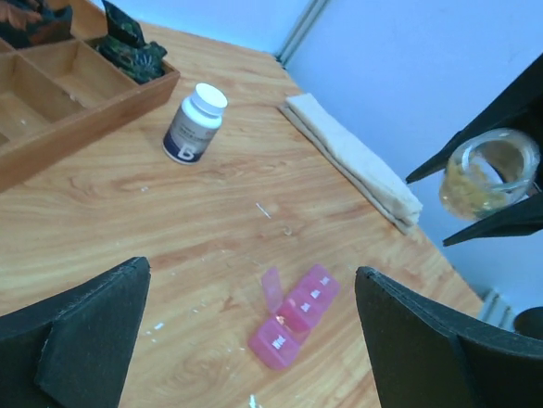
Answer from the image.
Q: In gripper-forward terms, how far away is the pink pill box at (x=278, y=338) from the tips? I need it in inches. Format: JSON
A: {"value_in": 2.0}
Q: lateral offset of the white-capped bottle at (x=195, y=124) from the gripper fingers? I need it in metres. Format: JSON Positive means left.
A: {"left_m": 0.067}
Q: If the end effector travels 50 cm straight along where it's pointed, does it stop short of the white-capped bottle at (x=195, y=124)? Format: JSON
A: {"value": false}
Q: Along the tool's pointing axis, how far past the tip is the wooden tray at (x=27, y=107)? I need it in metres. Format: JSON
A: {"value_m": 0.233}
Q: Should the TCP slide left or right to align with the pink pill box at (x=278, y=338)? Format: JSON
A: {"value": "right"}
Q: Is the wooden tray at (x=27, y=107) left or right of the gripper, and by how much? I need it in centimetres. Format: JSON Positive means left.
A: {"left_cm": 22.9}
